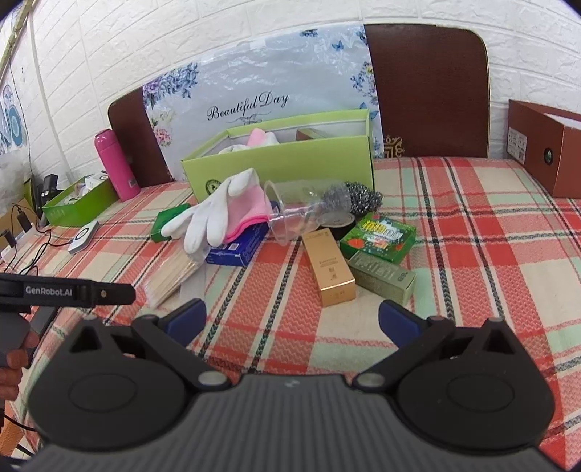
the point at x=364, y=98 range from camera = 404 mm
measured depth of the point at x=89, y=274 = 352 mm
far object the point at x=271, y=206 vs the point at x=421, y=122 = The point at x=421, y=122
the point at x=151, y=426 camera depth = 37 mm
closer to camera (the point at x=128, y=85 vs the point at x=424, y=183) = The point at x=424, y=183
